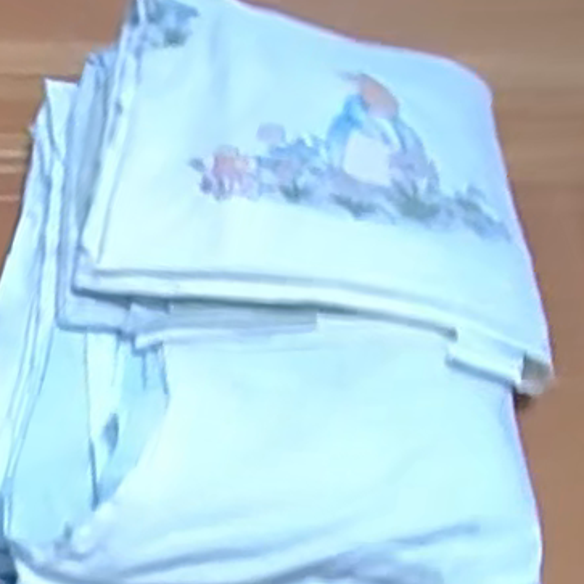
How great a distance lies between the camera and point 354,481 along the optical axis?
53.9cm

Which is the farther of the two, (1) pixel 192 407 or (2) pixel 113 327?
(2) pixel 113 327

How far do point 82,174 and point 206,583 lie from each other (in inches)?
12.91

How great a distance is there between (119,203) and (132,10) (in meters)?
0.178

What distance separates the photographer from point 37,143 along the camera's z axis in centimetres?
79.1

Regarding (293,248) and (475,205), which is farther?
(475,205)

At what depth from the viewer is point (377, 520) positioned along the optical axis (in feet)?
1.714

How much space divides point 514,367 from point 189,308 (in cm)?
20.2

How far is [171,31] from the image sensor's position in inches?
30.13

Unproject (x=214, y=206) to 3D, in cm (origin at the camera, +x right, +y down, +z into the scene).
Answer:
(-4.9, -5.4, 67.3)

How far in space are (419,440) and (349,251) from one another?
5.58 inches

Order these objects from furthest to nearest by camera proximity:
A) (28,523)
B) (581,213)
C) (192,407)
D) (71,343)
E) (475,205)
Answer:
(581,213) > (475,205) > (71,343) > (192,407) > (28,523)

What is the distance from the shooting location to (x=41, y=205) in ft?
2.405

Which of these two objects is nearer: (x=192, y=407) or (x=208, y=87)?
(x=192, y=407)

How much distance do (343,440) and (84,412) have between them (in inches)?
5.86

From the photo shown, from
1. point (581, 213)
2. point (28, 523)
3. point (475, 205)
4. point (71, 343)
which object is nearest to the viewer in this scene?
point (28, 523)

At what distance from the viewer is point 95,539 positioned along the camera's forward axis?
503mm

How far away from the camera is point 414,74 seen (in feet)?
2.671

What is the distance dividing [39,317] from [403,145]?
26.9 cm

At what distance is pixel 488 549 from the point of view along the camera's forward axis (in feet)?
1.707

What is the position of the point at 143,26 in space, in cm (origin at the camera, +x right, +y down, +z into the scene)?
(-10.9, -19.5, 77.2)

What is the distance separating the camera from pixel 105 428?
57.3 centimetres

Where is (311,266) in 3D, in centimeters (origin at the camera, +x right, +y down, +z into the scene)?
(1.2, -1.6, 64.9)
